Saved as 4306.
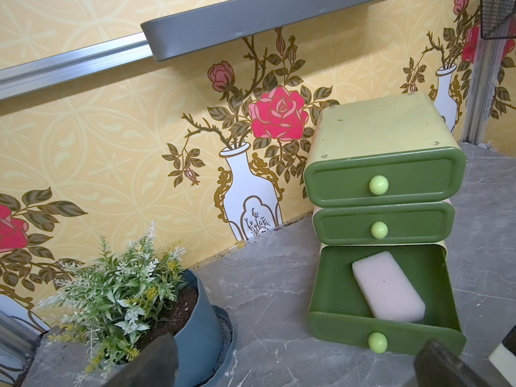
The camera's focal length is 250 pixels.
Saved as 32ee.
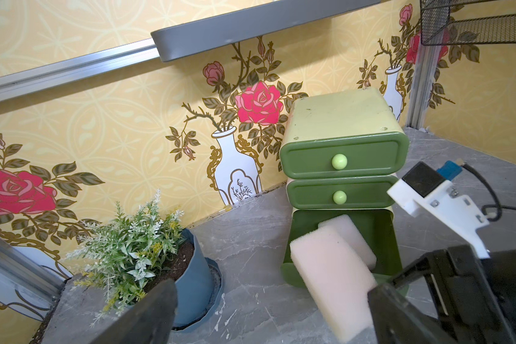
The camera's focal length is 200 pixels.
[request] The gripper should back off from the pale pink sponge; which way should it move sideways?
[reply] left
